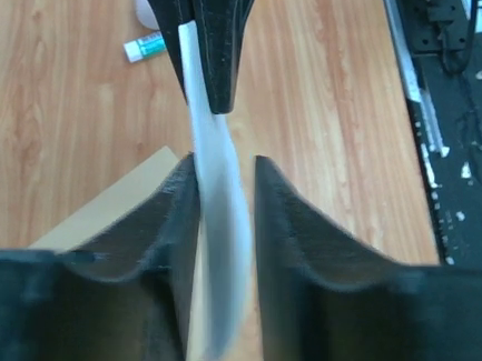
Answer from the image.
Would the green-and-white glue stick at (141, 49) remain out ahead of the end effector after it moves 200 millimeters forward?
yes
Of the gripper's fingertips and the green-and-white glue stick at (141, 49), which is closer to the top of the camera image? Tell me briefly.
The green-and-white glue stick at (141, 49) is closer to the top edge than the gripper's fingertips.
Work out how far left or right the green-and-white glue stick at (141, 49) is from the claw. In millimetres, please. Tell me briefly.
Around 87 millimeters to the left.
